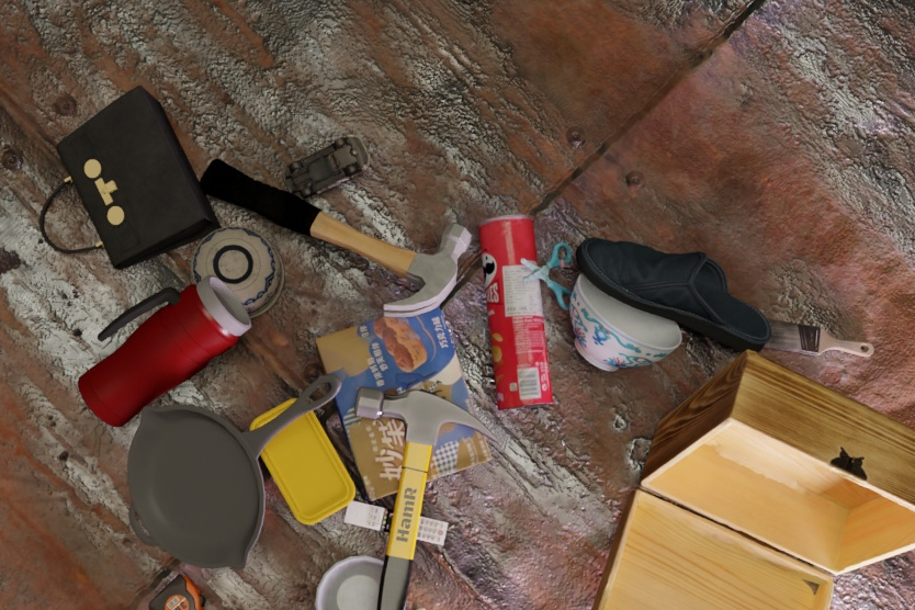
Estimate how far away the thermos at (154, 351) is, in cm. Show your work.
Opposite edges: (82, 398), (232, 292)
Real size across the line of sight ≈ 21.1 cm
Size in pixels = √((232 − 82)² + (398 − 292)²) = 184 px
Focal length ≈ 1010 px
Distance from the camera = focal length × real size ÷ size in pixels = 1010 × 21.1 ÷ 184 = 115.8 cm
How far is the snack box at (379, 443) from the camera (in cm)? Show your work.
Opposite edges: (377, 318), (431, 480)
Real size across the line of sight ≈ 20.5 cm
Size in pixels = √((431 − 377)² + (480 − 318)²) = 171 px
Distance from the camera = focal length × real size ÷ size in pixels = 1010 × 20.5 ÷ 171 = 121.1 cm
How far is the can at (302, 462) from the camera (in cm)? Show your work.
Opposite edges: (271, 408), (333, 514)
Real size across the line of sight ≈ 14.4 cm
Size in pixels = √((333 − 271)² + (514 − 408)²) = 123 px
Distance from the camera = focal length × real size ÷ size in pixels = 1010 × 14.4 ÷ 123 = 118.2 cm
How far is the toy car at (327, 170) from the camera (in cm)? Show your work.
Opposite edges: (288, 187), (365, 148)
Real size across the line of sight ≈ 10.7 cm
Size in pixels = √((365 − 288)² + (187 − 148)²) = 86 px
Distance from the camera = focal length × real size ÷ size in pixels = 1010 × 10.7 ÷ 86 = 125.7 cm
